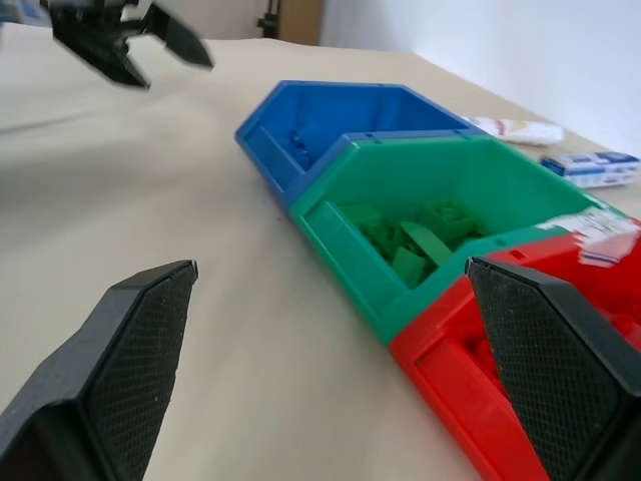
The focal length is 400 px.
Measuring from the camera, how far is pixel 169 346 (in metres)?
0.083

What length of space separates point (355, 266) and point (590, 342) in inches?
6.75

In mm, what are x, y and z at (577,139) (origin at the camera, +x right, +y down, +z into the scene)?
(422, -160, 632)

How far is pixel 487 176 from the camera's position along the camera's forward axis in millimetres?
320

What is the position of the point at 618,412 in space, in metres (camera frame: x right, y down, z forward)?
(0.043, 0.025, 0.056)

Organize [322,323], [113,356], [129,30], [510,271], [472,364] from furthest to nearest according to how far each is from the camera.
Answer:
[129,30], [322,323], [472,364], [510,271], [113,356]

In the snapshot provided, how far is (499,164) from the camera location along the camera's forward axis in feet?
1.025

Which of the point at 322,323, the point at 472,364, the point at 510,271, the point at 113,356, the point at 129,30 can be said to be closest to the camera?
the point at 113,356

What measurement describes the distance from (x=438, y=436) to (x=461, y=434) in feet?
0.057

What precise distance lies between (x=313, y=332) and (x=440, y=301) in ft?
0.251

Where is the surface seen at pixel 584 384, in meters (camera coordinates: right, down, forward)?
(0.042, 0.023, 0.061)

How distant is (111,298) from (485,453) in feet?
0.541

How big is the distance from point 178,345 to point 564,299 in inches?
3.10

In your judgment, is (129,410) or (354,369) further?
(354,369)

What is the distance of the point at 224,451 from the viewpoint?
0.561ft

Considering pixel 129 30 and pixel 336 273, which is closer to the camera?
pixel 336 273

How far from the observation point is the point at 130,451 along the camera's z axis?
6.5 centimetres

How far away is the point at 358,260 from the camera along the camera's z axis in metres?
0.231

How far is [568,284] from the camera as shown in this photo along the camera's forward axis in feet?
0.250

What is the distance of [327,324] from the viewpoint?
0.236m

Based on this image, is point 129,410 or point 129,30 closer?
point 129,410

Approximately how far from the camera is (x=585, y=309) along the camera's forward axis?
6.9cm

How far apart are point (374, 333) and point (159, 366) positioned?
174 mm
